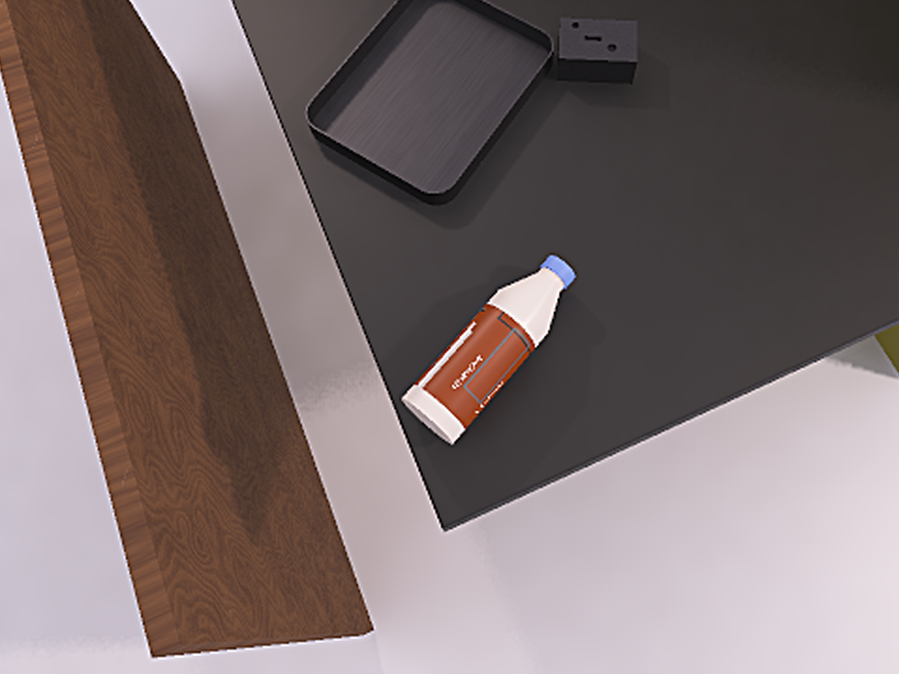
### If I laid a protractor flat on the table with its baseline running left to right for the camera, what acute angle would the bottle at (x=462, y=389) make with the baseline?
49°.

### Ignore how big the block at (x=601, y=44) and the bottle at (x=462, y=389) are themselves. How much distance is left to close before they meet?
8.3 inches.

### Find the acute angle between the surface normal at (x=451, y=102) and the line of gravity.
0°.

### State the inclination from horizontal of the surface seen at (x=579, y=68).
89°.

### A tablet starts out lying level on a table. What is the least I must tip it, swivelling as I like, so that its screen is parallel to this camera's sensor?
19°.

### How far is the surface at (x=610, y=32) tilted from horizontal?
1°.

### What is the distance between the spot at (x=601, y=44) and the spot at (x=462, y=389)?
15.0 inches.

